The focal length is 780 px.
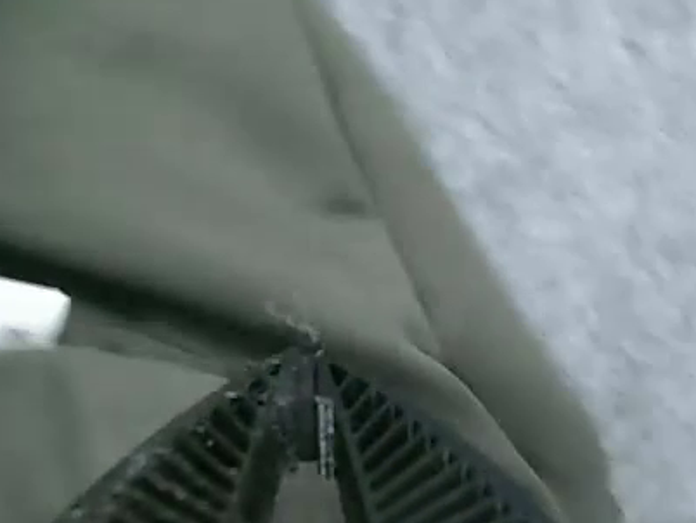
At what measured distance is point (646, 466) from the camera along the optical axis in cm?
21.0

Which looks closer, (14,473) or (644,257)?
(14,473)

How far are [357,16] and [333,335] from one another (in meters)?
0.075

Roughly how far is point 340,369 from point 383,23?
91 millimetres

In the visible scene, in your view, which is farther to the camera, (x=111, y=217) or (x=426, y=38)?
(x=426, y=38)

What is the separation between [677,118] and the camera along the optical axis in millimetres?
198

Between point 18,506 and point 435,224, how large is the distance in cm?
10.4

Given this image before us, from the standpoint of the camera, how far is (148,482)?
9.8cm

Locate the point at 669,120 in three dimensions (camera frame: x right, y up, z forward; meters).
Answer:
(0.081, 0.036, 0.198)

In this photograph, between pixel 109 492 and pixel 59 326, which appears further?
pixel 59 326

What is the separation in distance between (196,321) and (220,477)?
6.1cm

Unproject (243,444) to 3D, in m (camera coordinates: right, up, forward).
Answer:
(-0.015, -0.026, 0.110)

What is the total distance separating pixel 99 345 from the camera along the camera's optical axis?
15.8cm

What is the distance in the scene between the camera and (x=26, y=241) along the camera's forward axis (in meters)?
0.148

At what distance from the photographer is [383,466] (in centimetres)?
10.4

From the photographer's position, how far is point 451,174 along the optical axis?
0.190 meters

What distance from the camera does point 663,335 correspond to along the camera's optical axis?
20.5 cm

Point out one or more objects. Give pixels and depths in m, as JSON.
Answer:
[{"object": "small white tag", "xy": [9, 316], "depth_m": 0.154}]
